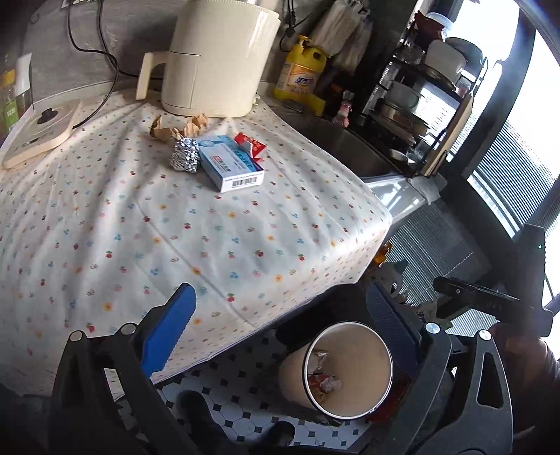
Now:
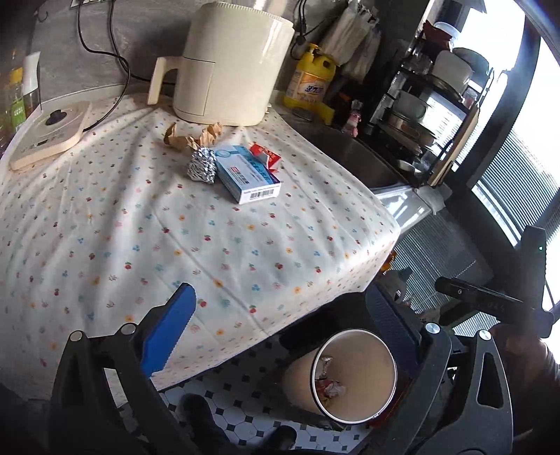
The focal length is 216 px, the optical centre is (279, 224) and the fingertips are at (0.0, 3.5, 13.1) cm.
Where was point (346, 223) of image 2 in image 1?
[333, 210]
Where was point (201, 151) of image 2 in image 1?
[184, 140]
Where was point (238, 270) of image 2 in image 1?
[217, 258]
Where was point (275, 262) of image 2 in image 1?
[256, 250]
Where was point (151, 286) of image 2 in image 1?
[129, 273]
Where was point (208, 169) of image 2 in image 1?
[190, 158]
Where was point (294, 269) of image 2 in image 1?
[275, 257]
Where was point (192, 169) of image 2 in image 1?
[175, 159]
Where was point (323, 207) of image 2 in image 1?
[309, 195]
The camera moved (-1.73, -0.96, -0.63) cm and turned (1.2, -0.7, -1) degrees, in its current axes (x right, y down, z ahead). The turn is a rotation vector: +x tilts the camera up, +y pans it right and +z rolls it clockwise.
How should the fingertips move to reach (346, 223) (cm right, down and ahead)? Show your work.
Match in image 1: (333, 210)
Lens distortion: too large to triangulate
Estimated depth: about 31.3 cm
Right of the camera: about 10.0 cm
Down from the camera: about -0.2 cm
Offset = (right, down, depth) - fingertips = (10.0, -0.2, 31.3) - (0.0, 3.5, 13.1) = (10.0, -3.7, 18.2) cm
Would the fingertips close on that exact spot? no
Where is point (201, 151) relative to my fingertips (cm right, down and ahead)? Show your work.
Match in image 1: (184, 140)
Lens distortion: too large to triangulate
Estimated depth: about 24.8 cm
Right of the camera: about -9.8 cm
Down from the camera: about -9.2 cm
Offset = (right, down, depth) - fingertips = (-9.8, -9.2, 24.8) - (0.0, 3.5, 13.1) = (-9.8, -12.7, 11.7) cm
Would the fingertips close on that exact spot? no
